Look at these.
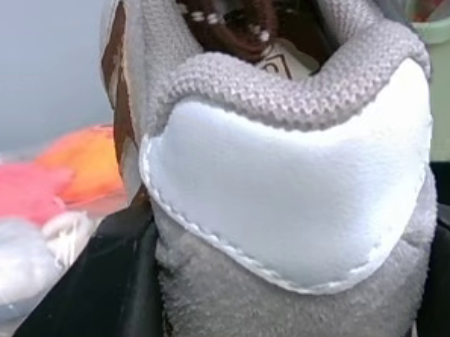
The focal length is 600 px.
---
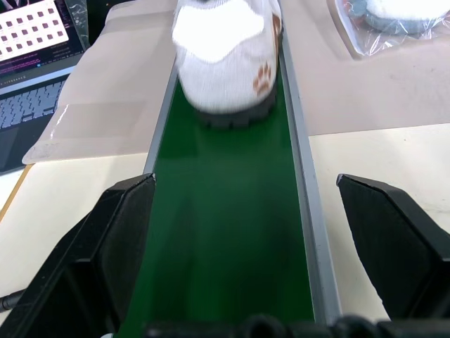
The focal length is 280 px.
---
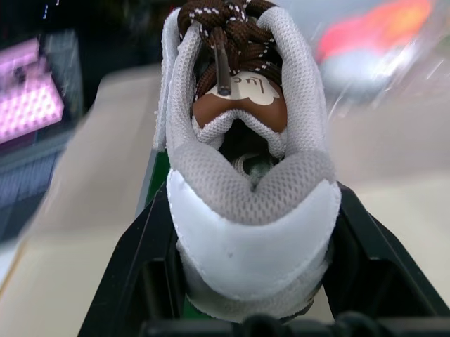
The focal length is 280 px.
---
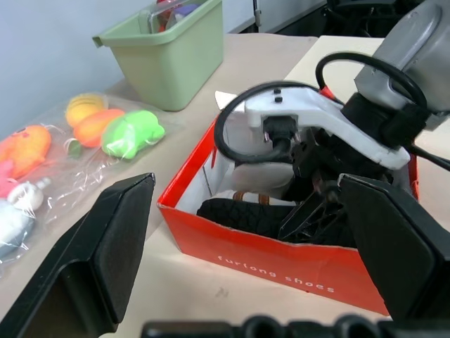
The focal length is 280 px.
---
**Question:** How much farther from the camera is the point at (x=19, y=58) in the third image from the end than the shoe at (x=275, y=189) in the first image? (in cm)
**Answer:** 43.8 cm

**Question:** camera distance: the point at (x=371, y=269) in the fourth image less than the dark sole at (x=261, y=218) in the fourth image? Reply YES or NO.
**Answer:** YES

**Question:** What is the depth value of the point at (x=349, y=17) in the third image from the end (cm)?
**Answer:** around 31.3 cm

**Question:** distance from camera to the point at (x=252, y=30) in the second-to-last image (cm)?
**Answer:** around 8.8 cm

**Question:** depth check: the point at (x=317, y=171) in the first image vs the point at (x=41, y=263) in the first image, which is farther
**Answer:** the point at (x=41, y=263) in the first image

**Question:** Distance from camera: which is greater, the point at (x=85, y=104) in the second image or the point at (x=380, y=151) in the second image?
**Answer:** the point at (x=85, y=104) in the second image

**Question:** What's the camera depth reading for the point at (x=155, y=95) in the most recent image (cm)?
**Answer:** around 48.9 cm

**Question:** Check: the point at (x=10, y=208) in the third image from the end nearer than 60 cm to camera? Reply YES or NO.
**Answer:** YES

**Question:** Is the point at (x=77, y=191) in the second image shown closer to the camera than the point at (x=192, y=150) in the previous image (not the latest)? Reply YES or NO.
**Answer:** NO

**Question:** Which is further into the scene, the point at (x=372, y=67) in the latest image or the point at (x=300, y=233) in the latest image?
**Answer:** the point at (x=300, y=233) in the latest image

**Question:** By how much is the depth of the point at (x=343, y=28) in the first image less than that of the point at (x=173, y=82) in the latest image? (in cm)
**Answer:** 37.6 cm

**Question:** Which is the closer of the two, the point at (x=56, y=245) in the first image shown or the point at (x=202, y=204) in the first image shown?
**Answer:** the point at (x=202, y=204) in the first image shown

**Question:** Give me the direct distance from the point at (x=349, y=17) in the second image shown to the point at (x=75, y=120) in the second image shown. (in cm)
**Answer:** around 33.1 cm

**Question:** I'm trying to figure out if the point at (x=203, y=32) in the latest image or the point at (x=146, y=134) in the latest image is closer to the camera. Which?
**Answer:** the point at (x=146, y=134) in the latest image

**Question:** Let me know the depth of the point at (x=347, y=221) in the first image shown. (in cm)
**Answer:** around 7.4 cm

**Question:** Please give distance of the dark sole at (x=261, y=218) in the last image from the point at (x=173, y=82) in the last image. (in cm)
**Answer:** around 31.6 cm

